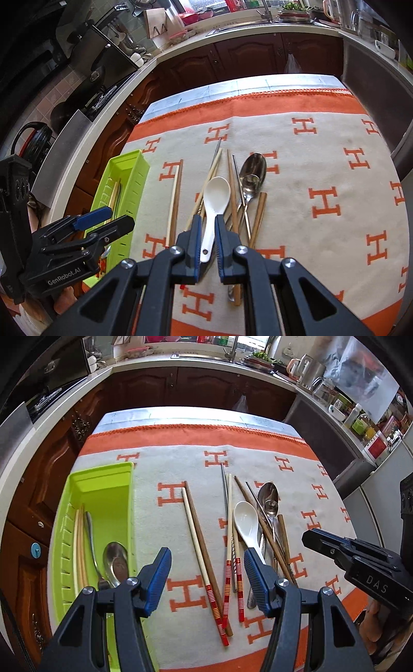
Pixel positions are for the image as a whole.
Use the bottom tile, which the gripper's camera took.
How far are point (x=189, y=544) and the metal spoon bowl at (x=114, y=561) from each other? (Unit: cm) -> 10.2 centimeters
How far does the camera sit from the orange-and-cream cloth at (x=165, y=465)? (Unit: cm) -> 27.0 centimeters
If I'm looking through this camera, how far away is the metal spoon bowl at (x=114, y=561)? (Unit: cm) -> 17.1 centimeters
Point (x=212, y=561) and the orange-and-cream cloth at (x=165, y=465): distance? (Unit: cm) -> 18.1 centimeters
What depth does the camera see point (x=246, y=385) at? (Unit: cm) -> 67.1 centimeters
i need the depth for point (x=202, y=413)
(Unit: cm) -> 39.3 centimeters
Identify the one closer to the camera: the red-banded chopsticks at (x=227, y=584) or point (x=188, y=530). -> the red-banded chopsticks at (x=227, y=584)
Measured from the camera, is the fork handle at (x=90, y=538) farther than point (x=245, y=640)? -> yes
